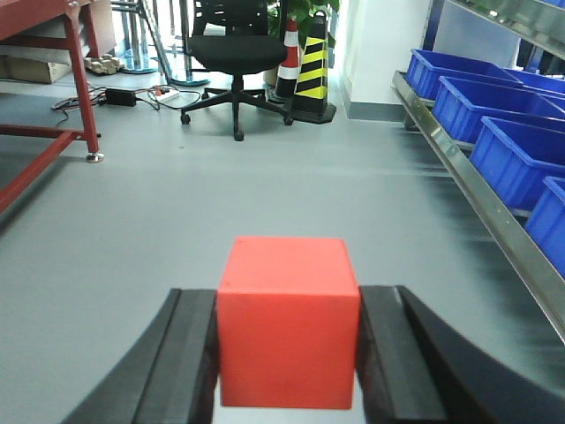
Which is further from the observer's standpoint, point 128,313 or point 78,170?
point 78,170

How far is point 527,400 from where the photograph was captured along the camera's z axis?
0.071 meters

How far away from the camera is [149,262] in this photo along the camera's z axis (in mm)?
1570

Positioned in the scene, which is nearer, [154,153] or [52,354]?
[52,354]

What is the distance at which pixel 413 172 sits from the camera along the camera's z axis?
226.8 cm

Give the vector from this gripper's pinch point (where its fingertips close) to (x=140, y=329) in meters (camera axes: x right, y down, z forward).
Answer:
(-0.427, 0.369, 1.190)

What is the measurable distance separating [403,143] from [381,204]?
0.731m

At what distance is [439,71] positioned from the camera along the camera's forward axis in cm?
208.3

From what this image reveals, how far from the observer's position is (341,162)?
7.663 ft

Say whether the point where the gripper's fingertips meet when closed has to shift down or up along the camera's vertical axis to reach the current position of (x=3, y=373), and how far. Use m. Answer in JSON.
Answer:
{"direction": "down", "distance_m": 0.441}

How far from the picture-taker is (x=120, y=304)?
1.390m

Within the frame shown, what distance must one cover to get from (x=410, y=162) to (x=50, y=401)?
1924 millimetres

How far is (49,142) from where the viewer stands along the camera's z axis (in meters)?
2.339

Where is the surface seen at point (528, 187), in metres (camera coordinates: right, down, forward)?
(0.732, -0.024, 1.318)

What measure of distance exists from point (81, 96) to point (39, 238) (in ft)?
2.367

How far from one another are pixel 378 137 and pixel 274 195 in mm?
945

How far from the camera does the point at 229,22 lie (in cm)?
268.4

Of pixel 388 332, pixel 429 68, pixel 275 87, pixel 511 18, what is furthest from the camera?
pixel 275 87

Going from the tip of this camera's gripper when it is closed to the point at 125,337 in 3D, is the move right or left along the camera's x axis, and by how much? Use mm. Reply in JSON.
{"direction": "left", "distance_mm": 461}

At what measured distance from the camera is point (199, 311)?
103 millimetres

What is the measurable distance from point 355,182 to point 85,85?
1345 millimetres

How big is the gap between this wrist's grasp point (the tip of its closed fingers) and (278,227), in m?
1.677

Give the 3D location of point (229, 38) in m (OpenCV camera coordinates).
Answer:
(-0.320, -0.940, 2.611)

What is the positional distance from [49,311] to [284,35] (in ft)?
6.632

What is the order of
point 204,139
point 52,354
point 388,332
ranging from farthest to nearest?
point 204,139 > point 52,354 > point 388,332

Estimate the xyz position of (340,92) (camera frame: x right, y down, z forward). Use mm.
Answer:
(425, -778, 3277)

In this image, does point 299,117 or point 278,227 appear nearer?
point 278,227
